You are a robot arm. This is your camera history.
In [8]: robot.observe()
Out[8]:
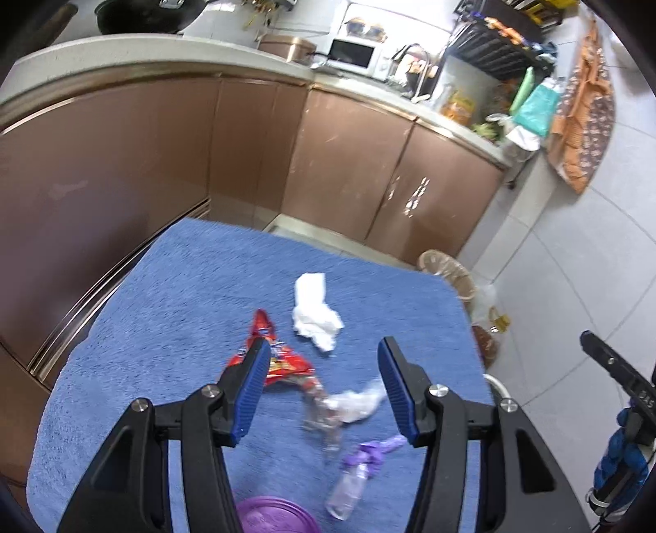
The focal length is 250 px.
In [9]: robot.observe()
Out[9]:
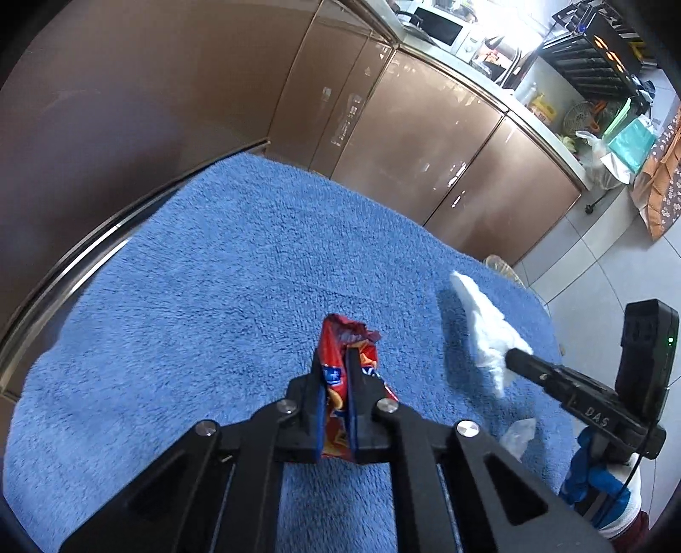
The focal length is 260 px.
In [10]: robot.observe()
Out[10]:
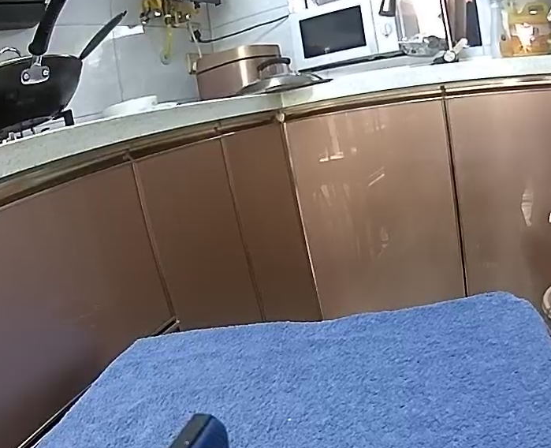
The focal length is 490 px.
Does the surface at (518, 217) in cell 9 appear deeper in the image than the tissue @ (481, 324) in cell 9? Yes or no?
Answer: Yes.
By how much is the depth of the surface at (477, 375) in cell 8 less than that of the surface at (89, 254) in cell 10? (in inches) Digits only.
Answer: 16.1
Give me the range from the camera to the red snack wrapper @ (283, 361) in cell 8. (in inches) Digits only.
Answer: 9.3
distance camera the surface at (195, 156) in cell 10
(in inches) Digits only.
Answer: 39.8
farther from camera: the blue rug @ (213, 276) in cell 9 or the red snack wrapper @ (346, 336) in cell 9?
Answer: blue rug
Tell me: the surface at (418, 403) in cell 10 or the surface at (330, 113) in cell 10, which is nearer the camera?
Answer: surface at (418, 403) in cell 10
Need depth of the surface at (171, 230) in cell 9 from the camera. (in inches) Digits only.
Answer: 6.8
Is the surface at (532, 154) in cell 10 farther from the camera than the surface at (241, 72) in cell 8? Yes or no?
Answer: Yes.
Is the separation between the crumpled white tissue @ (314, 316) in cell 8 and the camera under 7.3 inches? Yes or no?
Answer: No.
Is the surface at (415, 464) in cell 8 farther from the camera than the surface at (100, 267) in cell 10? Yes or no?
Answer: No.
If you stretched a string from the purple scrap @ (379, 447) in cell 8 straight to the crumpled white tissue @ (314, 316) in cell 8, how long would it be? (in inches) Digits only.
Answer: 7.1
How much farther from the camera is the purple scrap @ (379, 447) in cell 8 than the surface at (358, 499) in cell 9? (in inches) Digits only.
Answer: 4.3
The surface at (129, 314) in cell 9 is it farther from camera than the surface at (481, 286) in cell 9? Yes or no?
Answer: No.
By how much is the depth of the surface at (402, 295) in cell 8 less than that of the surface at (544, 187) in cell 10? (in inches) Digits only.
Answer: 25.6
